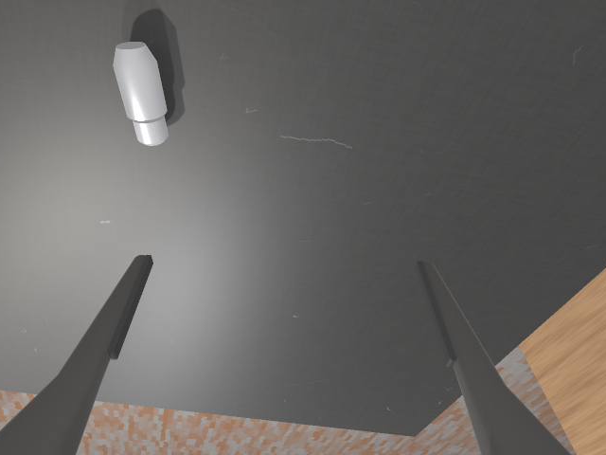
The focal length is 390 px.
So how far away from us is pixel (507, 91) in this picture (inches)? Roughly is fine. That's 7 inches.
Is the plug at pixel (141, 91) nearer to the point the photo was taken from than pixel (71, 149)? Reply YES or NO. YES
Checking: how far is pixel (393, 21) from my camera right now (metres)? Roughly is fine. 0.16 metres.
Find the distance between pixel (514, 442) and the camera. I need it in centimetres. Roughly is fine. 8 centimetres, roughly.
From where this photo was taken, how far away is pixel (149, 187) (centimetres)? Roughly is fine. That's 21 centimetres.
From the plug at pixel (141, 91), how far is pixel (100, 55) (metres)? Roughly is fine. 0.03 metres or so.
